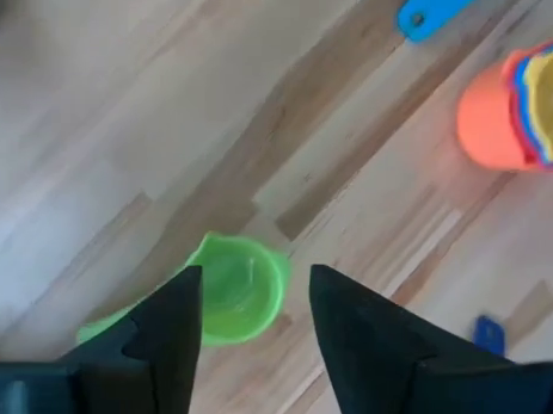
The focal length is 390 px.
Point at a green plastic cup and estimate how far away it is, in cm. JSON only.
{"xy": [245, 271], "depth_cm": 25.3}
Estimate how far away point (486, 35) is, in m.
0.296
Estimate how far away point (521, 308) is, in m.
0.321
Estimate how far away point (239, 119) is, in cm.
26.5
